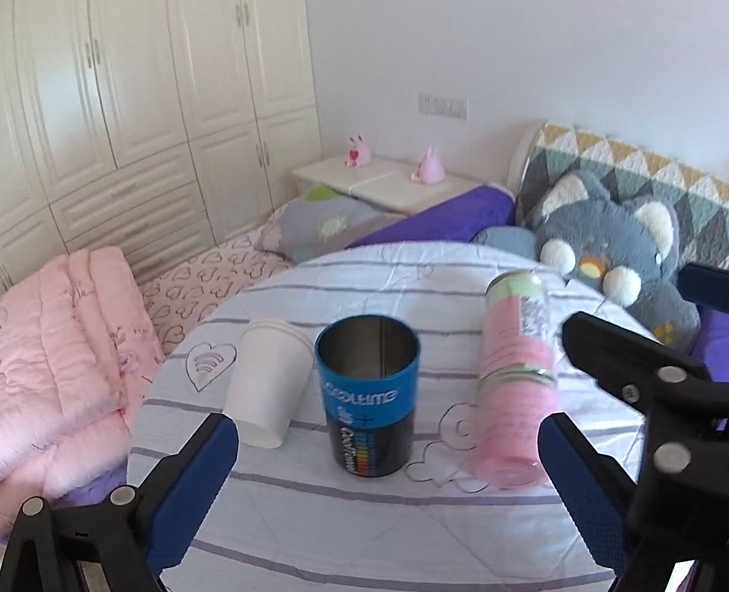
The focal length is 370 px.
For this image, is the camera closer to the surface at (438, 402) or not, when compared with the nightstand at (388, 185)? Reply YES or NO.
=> YES
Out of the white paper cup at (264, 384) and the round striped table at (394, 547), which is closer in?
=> The round striped table
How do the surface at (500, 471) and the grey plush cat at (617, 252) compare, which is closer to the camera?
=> The surface at (500, 471)
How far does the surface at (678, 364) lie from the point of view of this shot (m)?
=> About 0.063 m
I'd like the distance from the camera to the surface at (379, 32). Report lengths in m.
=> About 1.386 m
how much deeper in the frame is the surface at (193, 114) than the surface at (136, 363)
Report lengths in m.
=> About 0.832 m
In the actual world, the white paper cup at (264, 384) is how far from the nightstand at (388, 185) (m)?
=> About 1.278 m
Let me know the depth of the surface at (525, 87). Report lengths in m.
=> About 1.043 m
